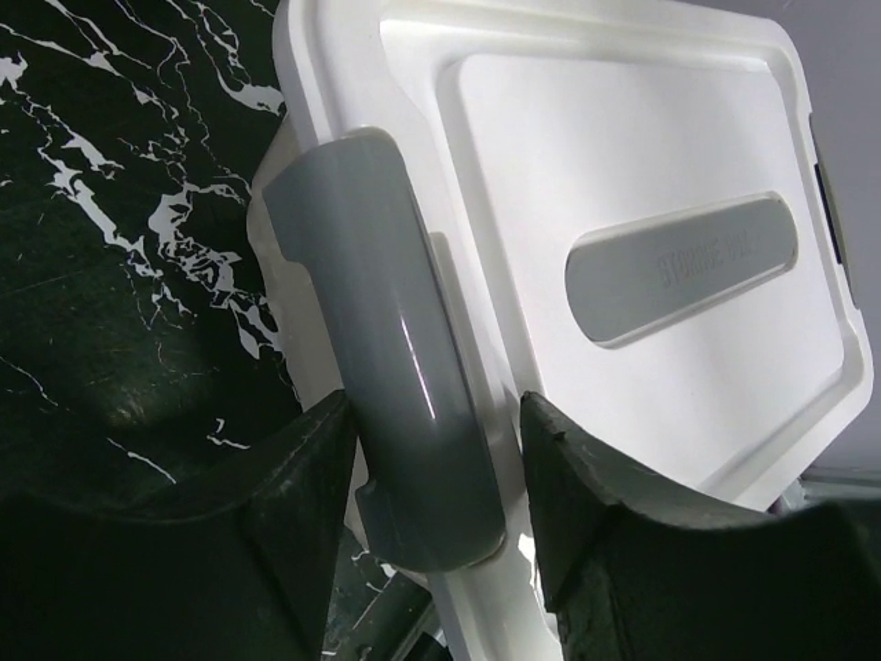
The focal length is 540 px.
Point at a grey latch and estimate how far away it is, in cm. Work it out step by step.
Pixel: (344, 212)
Endpoints: (324, 146), (452, 569)
Span in the image = sqrt((452 - 324)^2 + (569 - 146)^2) = 442 px
True span: about 10.5 cm
Distance from the camera = focal length * true span / span in the image = 540 * 10.5 / 442 = 12.8 cm
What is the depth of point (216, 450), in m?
0.243
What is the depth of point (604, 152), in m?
0.183
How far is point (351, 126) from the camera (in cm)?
12.8
